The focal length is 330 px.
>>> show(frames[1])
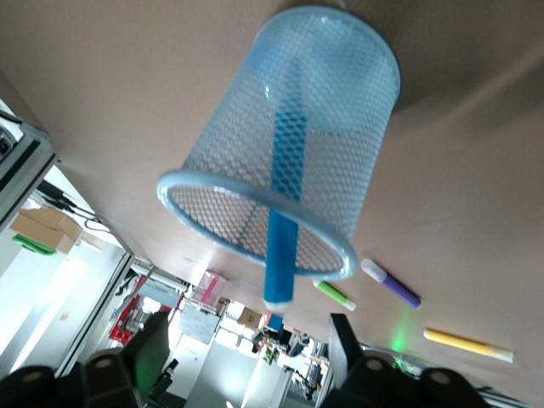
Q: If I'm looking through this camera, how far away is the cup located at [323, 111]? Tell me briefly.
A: Around 11.9 cm.
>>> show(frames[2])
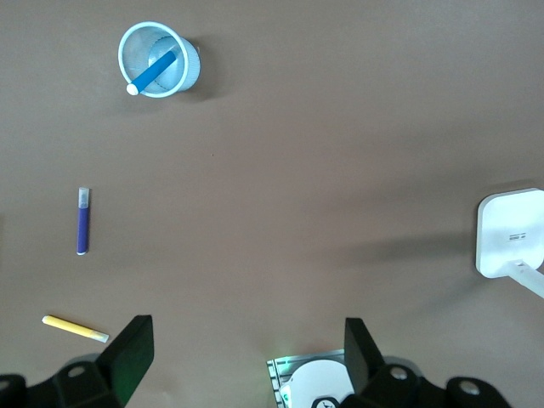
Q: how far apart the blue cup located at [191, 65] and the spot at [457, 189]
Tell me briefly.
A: Around 49.3 cm, point to point.
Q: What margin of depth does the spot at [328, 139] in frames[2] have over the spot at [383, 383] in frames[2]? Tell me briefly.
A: Around 45.4 cm, I think.
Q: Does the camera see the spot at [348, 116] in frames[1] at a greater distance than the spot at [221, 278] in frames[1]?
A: No.
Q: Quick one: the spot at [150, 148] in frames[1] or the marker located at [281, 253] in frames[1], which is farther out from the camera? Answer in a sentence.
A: The spot at [150, 148] in frames[1] is further.
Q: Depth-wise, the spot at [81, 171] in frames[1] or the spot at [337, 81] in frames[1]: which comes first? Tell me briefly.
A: The spot at [337, 81] in frames[1].
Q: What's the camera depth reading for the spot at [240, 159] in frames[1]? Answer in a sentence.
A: Its depth is about 10.8 cm.
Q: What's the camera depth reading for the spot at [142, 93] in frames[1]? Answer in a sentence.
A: That's 26.1 cm.
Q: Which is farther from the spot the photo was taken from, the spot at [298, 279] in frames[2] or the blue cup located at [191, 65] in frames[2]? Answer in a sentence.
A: My answer is the spot at [298, 279] in frames[2].
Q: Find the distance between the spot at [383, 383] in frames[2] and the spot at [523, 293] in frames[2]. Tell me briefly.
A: ~74.6 cm
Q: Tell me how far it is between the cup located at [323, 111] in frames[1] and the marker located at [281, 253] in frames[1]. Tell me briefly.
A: Around 5.9 cm.
